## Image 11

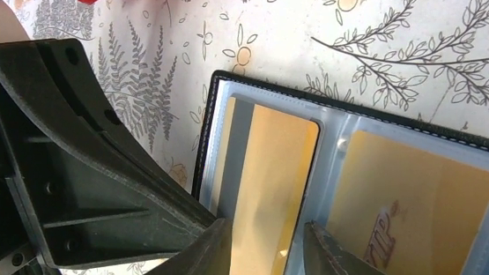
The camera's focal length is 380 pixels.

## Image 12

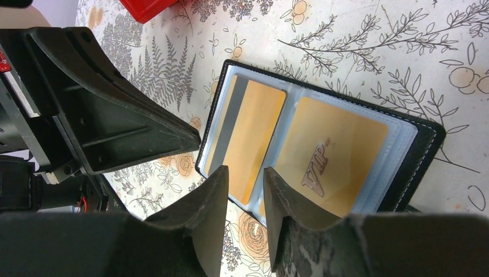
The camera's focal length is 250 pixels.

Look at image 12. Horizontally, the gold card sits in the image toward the right.
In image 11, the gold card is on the right.
